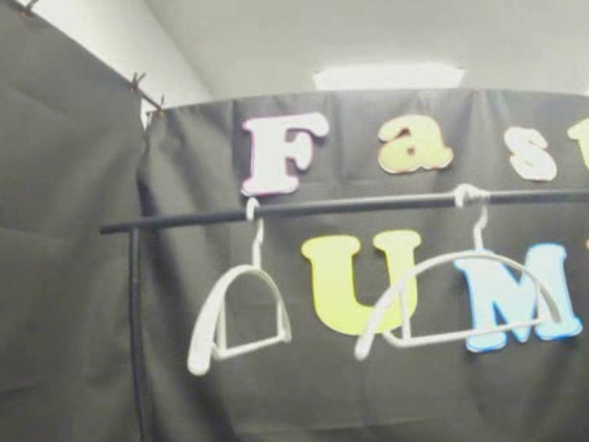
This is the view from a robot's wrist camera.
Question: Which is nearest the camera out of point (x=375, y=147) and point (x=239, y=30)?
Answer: point (x=375, y=147)

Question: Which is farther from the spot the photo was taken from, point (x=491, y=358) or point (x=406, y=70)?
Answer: point (x=406, y=70)

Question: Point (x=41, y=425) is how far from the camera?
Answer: 66.9 cm

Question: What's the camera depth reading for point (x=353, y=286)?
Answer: 111.2 cm

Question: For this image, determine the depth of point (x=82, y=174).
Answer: 102.3 cm

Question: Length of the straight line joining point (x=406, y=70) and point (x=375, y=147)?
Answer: 193.7 cm

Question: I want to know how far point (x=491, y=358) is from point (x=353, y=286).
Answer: 43.3 cm

